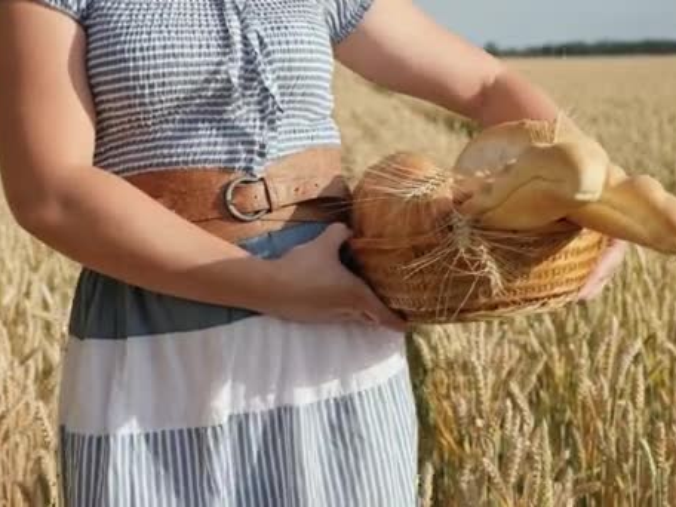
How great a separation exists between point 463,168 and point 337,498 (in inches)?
14.6

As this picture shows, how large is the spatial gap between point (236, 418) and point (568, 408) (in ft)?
3.88

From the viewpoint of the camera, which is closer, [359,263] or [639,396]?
[359,263]

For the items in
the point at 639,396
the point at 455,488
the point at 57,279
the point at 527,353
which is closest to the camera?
the point at 639,396

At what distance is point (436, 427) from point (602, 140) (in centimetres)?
982

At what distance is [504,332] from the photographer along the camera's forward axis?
298 centimetres

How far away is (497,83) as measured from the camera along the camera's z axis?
1.64 metres

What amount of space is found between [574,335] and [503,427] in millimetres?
548

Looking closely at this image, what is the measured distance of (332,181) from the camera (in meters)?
1.46

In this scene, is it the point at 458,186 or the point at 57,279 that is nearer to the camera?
the point at 458,186

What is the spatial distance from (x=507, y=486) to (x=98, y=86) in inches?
29.0

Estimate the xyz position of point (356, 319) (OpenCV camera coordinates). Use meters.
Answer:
(0.02, 0.07, 1.36)

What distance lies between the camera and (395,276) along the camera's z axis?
4.20 feet

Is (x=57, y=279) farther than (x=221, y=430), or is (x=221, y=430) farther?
(x=57, y=279)

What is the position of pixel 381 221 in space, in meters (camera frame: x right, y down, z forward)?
(0.04, -0.03, 1.30)

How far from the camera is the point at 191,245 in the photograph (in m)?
1.29

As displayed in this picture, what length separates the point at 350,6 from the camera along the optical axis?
156 cm

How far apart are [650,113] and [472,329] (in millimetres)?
13652

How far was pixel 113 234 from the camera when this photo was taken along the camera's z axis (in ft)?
4.20

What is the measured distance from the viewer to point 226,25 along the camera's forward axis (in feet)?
4.52

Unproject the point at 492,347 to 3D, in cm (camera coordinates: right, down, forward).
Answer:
(30, 18, 269)

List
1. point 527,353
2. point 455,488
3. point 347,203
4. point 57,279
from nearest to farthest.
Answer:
point 347,203
point 455,488
point 527,353
point 57,279

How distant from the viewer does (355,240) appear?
1327 millimetres
